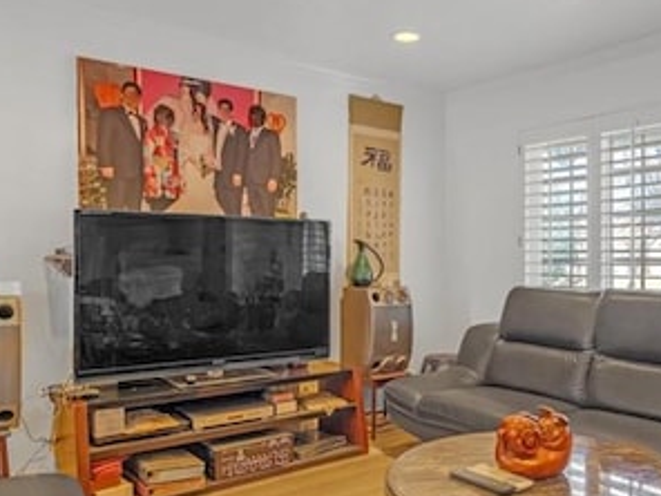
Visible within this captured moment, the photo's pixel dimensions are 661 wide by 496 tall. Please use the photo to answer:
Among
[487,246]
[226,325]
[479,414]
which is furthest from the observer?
[487,246]

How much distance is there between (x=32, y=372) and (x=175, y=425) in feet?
2.51

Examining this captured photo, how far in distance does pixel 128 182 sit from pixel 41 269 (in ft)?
2.02

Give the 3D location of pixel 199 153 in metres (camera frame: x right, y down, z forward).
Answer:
(-0.71, -0.54, 3.95)

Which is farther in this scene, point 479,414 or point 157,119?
point 157,119

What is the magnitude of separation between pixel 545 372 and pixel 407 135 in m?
2.17

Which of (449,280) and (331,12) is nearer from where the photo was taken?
(331,12)

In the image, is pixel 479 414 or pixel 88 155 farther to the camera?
pixel 88 155

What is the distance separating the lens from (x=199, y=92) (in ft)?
12.9

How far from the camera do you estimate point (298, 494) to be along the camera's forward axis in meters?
3.30

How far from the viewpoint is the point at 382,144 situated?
185 inches

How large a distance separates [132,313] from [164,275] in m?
0.24

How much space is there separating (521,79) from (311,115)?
1467 mm

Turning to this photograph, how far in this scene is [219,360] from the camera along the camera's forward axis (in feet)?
11.9

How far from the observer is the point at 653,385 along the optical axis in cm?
298

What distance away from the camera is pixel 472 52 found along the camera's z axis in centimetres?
403

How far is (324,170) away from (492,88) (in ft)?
4.56

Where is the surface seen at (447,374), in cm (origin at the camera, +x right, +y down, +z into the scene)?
(70, 75, 378)

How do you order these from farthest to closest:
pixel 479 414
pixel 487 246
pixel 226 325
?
1. pixel 487 246
2. pixel 226 325
3. pixel 479 414

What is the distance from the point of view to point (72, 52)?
3.66 m

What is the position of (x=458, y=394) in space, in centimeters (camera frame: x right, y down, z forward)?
(69, 77, 338)

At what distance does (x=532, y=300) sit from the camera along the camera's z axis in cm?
375

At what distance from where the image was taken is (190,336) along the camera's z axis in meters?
3.56
